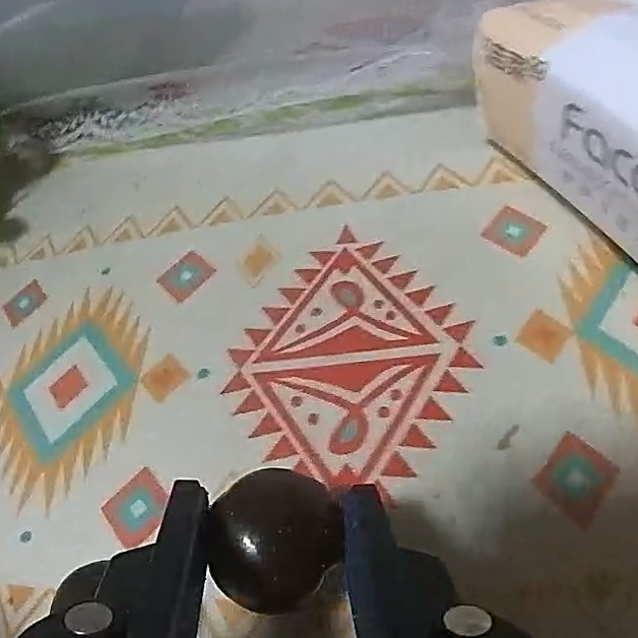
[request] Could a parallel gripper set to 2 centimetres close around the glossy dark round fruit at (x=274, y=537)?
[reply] no
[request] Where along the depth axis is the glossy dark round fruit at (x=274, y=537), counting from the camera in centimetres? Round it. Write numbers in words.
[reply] twelve centimetres
